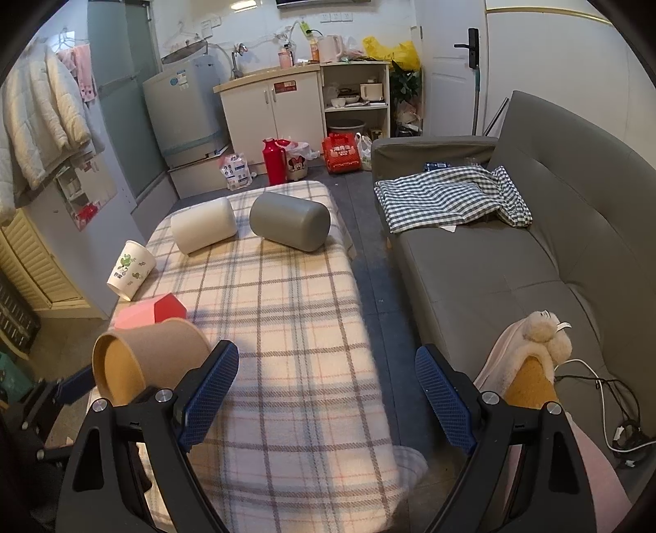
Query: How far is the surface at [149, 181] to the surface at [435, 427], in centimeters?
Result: 215.7
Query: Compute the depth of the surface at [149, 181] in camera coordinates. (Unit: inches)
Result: 56.4
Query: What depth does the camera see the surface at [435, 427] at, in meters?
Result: 0.575
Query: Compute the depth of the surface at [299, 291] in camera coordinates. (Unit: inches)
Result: 12.4
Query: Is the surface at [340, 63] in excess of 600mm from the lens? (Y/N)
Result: Y.
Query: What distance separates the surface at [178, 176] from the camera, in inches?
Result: 65.7
